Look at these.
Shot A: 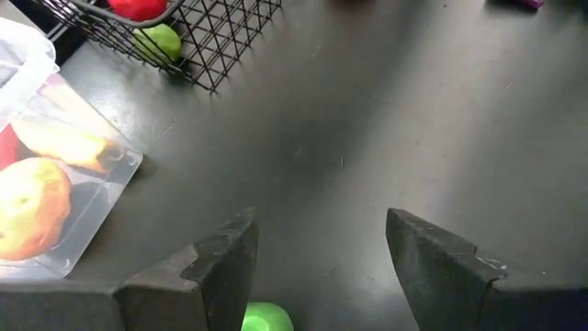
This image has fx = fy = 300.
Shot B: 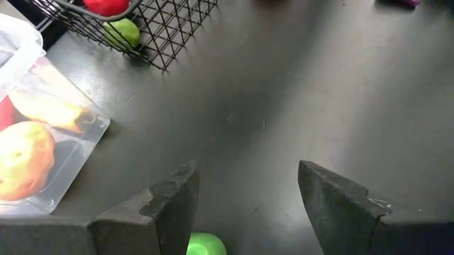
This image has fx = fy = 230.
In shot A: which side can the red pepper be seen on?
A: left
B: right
A

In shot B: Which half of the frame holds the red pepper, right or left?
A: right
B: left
B

